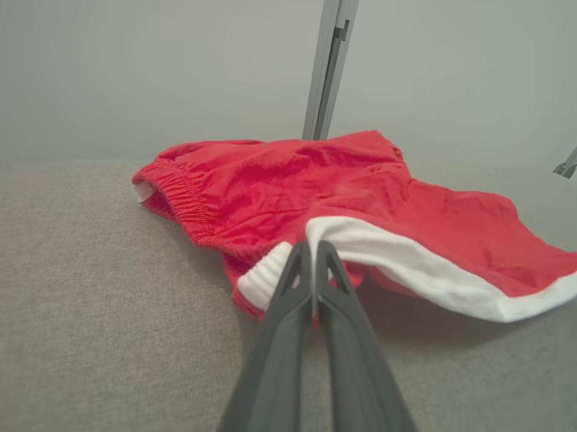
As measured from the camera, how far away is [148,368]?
144mm

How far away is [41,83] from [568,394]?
2.418ft

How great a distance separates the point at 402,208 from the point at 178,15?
0.484 meters

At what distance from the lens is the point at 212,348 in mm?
154

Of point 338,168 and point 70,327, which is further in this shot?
point 338,168

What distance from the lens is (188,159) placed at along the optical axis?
225 millimetres

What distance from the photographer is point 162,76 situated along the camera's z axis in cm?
54.1

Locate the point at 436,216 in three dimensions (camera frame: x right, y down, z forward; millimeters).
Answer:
(138, 1, 260)

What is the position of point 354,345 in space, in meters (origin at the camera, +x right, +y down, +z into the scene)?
(0.015, 0.029, 0.062)

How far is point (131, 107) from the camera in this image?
0.557 m

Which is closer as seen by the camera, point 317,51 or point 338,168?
point 338,168

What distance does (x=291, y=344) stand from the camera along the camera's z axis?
2.60 inches

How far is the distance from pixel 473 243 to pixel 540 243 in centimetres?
7.0

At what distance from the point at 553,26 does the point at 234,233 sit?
96.5 centimetres

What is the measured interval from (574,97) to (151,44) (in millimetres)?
1150

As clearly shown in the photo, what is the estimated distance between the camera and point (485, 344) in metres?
0.172

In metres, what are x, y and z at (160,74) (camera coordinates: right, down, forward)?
(-0.218, -0.245, 0.538)

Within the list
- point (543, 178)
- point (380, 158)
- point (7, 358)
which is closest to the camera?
point (7, 358)

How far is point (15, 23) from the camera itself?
17.72 inches

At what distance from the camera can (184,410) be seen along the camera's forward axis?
5.14 inches

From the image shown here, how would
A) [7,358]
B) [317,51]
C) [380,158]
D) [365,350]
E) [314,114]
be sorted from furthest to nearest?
1. [314,114]
2. [317,51]
3. [380,158]
4. [7,358]
5. [365,350]

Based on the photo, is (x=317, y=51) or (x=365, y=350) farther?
(x=317, y=51)

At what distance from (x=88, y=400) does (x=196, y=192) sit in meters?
0.127
